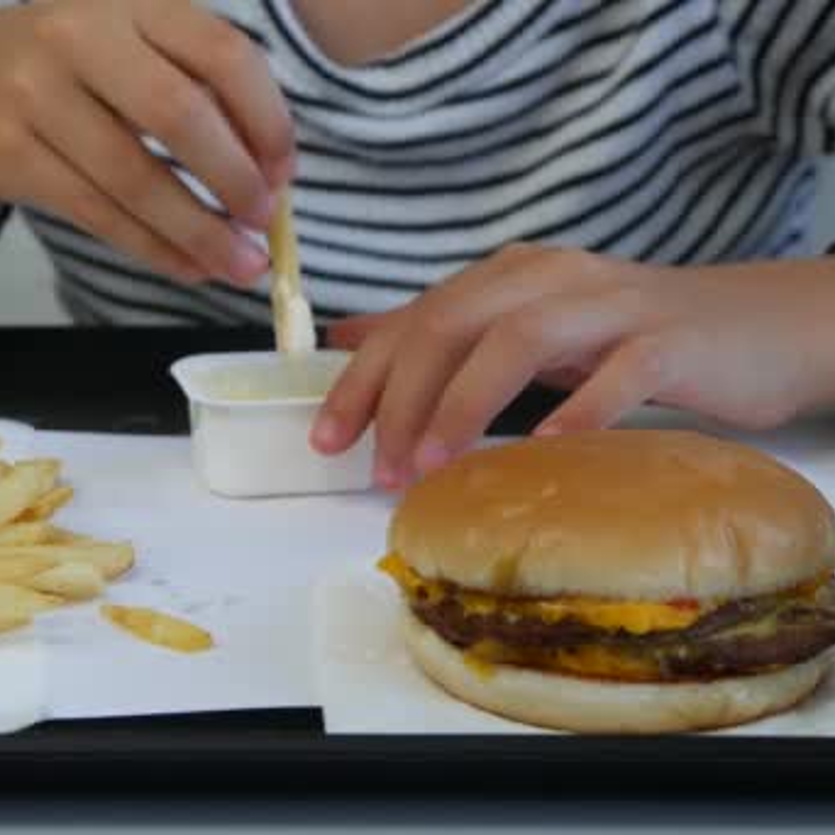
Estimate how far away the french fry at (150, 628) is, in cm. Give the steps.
Edge pixels: (102, 610), (214, 645)
Real span ≈ 2.7 cm
Span in pixels = √((214 - 102)² + (645 - 610)²) = 117 px
Focal length ≈ 3170 px
Depth = focal length × real span / span in pixels = 3170 × 2.7 / 117 = 73.2 cm
